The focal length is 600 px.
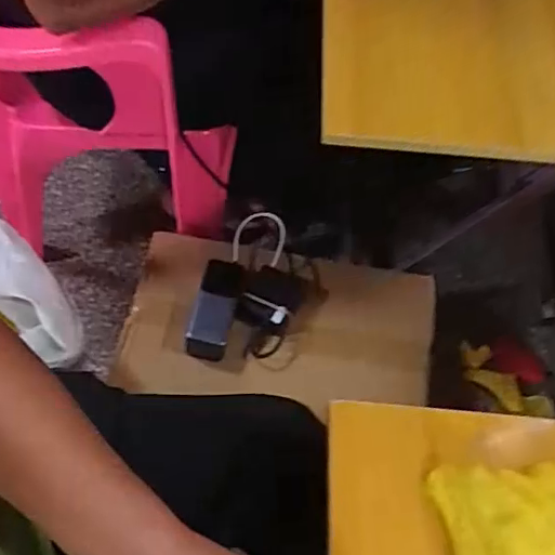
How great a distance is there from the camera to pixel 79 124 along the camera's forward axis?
815 millimetres

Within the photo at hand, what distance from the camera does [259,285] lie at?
838 millimetres

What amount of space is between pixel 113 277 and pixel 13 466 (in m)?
0.782

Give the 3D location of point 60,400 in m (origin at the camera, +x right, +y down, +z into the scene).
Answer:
(-0.122, 0.069, 0.324)

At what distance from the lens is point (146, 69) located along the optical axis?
0.659m

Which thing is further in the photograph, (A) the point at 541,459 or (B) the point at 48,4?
(B) the point at 48,4

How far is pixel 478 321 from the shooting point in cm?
105.6

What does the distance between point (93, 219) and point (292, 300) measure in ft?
1.586

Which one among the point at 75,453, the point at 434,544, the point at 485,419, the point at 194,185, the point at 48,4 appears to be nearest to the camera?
the point at 75,453

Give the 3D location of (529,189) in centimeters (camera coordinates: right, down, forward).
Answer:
(38.2, -13.2, 98.0)

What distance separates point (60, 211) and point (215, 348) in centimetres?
52.3

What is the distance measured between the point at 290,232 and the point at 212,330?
35.8 centimetres

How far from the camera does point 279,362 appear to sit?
2.658 ft

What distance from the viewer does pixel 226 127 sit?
0.850 metres

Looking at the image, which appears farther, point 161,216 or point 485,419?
point 161,216

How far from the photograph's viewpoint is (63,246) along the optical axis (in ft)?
3.574

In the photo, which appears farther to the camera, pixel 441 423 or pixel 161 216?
pixel 161 216

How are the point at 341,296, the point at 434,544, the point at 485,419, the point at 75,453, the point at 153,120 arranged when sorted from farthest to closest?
the point at 341,296 → the point at 153,120 → the point at 485,419 → the point at 434,544 → the point at 75,453

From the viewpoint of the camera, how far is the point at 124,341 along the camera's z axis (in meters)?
0.808

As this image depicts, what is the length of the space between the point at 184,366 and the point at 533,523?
0.501 m

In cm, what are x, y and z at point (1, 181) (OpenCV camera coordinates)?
(-48.7, -16.9, 103.1)

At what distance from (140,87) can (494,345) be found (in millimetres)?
710

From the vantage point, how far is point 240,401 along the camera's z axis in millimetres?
546
